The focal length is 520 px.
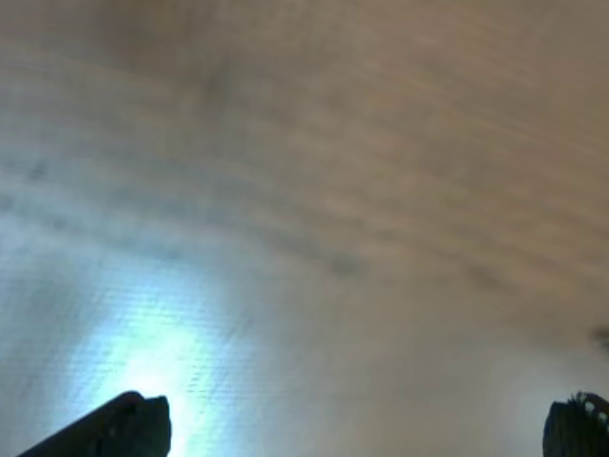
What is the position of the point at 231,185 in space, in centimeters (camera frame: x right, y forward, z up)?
(-2.9, 21.3, 1.7)

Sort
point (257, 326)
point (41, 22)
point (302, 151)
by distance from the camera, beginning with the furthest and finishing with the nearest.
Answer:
point (257, 326), point (302, 151), point (41, 22)

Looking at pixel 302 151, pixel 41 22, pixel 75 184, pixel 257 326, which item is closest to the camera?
pixel 41 22

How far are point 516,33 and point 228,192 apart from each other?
0.489 feet

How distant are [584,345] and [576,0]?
0.221 m

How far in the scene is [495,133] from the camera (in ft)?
0.803

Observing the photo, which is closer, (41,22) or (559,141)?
(41,22)

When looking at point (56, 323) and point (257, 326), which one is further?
point (257, 326)

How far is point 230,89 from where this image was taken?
0.199 m

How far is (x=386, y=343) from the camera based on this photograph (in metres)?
0.270

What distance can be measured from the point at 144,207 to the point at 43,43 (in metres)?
0.064

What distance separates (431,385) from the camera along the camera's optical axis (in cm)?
29.3

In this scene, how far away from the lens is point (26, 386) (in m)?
0.216

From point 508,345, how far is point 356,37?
0.206 meters

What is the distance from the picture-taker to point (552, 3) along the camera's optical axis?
229 millimetres

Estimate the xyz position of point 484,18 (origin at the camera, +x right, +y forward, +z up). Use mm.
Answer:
(80, 221, 93)

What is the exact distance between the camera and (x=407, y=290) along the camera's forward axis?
0.262 metres

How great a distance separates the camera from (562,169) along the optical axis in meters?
0.266

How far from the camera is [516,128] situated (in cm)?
24.7

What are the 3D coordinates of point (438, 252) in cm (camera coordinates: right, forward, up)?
(7.0, 25.9, -1.2)

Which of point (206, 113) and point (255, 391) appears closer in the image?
point (206, 113)

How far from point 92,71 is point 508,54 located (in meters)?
0.175

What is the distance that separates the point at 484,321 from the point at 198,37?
21.2 centimetres
